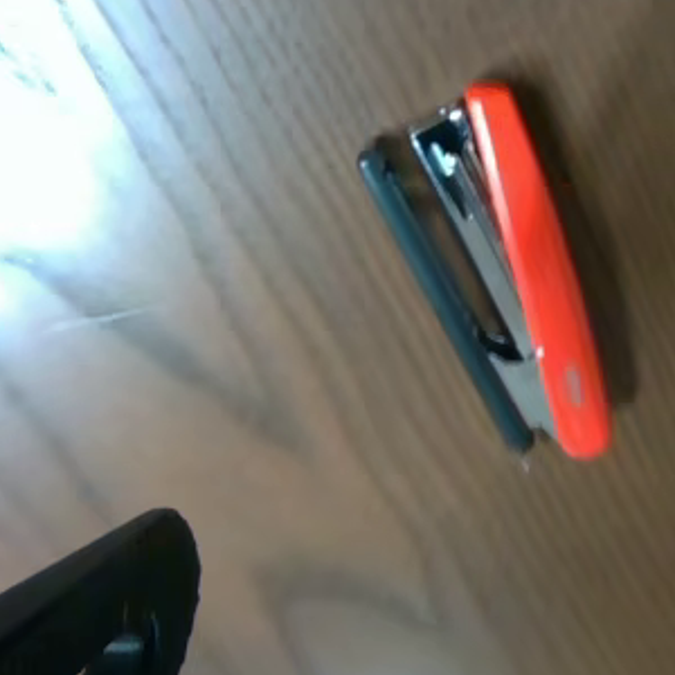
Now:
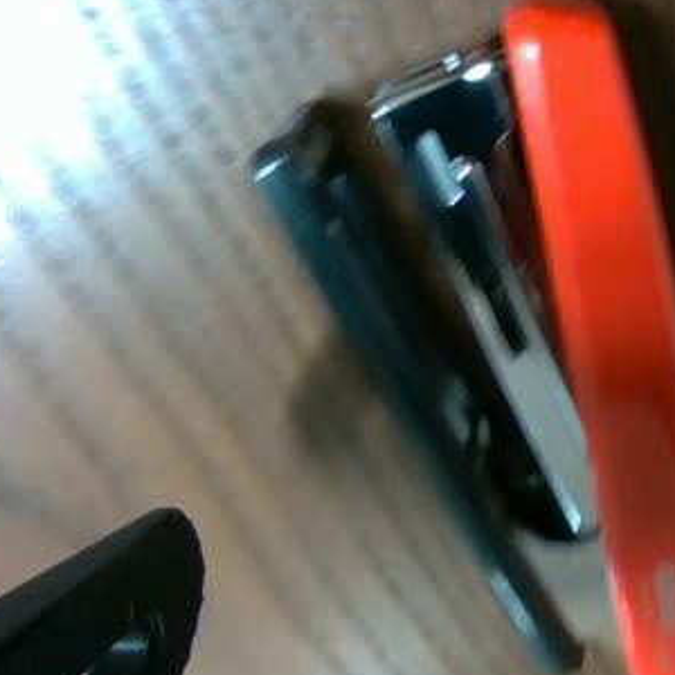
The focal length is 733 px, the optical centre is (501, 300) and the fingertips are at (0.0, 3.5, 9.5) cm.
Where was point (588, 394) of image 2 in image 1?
[519, 273]
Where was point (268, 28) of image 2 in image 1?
[350, 100]
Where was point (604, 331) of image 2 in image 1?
[523, 237]
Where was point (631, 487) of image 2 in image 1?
[547, 322]
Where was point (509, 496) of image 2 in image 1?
[487, 340]
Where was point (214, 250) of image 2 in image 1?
[324, 218]
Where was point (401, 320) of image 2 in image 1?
[423, 252]
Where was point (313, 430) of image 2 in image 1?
[375, 322]
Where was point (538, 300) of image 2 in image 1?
[493, 225]
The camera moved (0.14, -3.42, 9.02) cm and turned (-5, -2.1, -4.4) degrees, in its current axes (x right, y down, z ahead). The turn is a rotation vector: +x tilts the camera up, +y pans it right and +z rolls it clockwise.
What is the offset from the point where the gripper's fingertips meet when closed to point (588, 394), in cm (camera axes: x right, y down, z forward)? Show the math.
In image 1: (519, 273)
Lens distortion: small
With the camera's turn undone = (519, 273) rotated by (5, 2.1, 4.4) degrees = (551, 211)
Shift in y = 211 - 394 = -183 px
Pixels from centre = 211 - 300 = -89 px
Depth = (focal length · move down - pixels from centre · move ahead) / shift = (733 · (-3.42) - (-89) · 9.02) / (-183) = (-2506.86 - (-802.78)) / (-183) = -1704.08 / (-183) = 9.3 cm
Right of the camera = (x - centre x) · depth / focal length = (588 - 501) · 9.3 / 733 = 1.1 cm
Down from the camera = (y - centre y) · depth / focal length = (394 - 300) · 9.3 / 733 = 1.2 cm
From the fingertips = (right, down, depth) - fingertips = (1.1, 1.2, 9.3) - (0.0, 3.5, 9.5) = (1.1, -2.3, -0.2) cm
If I closed now, would that point be between the fingertips? no
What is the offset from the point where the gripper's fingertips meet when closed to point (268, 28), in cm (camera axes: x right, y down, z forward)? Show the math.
In image 1: (350, 100)
Lens distortion: small
With the camera's turn undone = (350, 100) rotated by (5, 2.1, 4.4) degrees = (392, 21)
Shift in x = 392 - 268 = 124 px
Pixels from centre = 392 - 501 = -109 px
Depth = (focal length · move right - pixels from centre · move ahead) / shift = (733 · 0.14 - (-109) · 9.02) / 124 = (102.62 - (-983.18)) / 124 = 1085.8 / 124 = 8.8 cm
Right of the camera = (x - centre x) · depth / focal length = (268 - 501) · 8.8 / 733 = -2.8 cm
Down from the camera = (y - centre y) · depth / focal length = (28 - 300) · 8.8 / 733 = -3.3 cm
From the fingertips = (right, down, depth) - fingertips = (-2.8, -3.3, 8.8) - (0.0, 3.5, 9.5) = (-2.8, -6.8, -0.7) cm
If I closed now, would that point be between the fingertips? no
